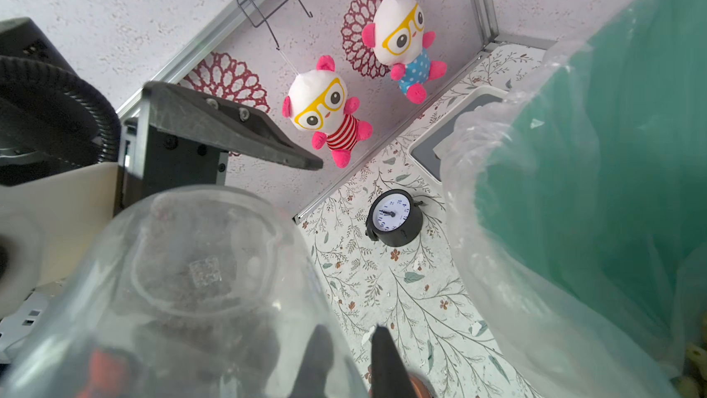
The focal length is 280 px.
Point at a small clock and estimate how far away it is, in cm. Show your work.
Position in the image: (394, 220)
Edges: (386, 244), (405, 191)
Span in pixels = sqrt((405 - 386)^2 + (244 - 191)^2) = 56 px
Actual span: about 9.1 cm
Distance from the camera = focal length * actual span / span in pixels = 280 * 9.1 / 56 = 45.5 cm
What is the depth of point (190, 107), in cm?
12.3
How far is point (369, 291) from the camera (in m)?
0.46
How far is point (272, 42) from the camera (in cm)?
54.6
